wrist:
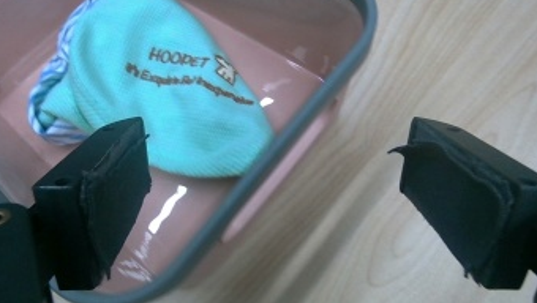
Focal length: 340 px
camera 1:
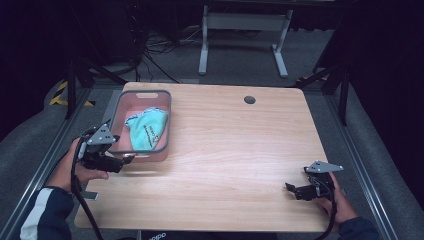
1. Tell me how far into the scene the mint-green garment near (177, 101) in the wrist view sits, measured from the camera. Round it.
22 centimetres.
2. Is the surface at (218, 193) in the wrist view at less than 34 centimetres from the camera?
Yes.
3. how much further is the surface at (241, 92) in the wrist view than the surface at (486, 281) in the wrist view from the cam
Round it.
16 centimetres.
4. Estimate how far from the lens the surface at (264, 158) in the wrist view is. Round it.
14 centimetres.
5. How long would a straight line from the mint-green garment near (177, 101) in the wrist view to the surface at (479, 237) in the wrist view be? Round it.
19 centimetres.
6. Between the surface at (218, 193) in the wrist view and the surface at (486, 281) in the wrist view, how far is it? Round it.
17 centimetres.
